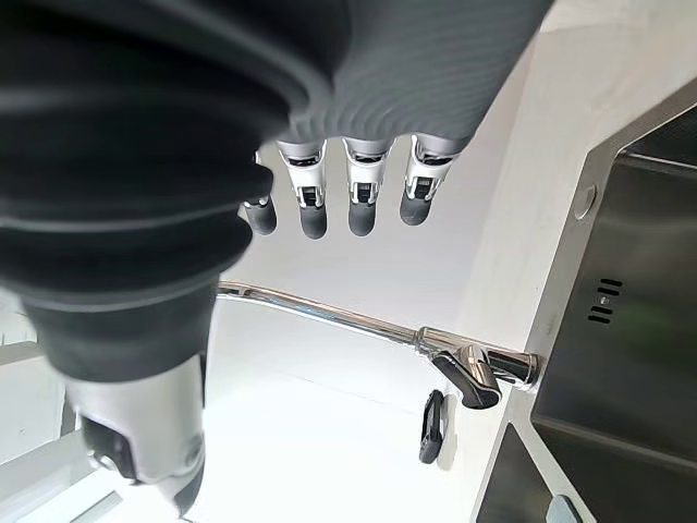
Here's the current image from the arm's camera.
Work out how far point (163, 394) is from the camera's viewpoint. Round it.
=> Roughly 7 cm
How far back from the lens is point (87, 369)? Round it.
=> Roughly 6 cm
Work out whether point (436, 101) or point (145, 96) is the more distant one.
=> Point (436, 101)
